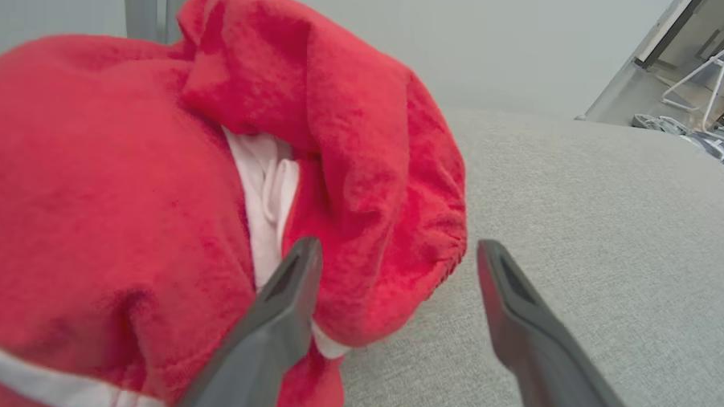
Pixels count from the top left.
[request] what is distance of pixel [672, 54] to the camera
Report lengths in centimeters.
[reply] 323.8
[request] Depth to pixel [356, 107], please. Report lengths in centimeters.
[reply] 11.5
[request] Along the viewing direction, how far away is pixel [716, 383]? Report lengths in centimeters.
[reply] 22.5
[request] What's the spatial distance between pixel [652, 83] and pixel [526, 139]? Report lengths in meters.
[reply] 3.349
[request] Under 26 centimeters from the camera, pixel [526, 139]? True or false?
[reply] False
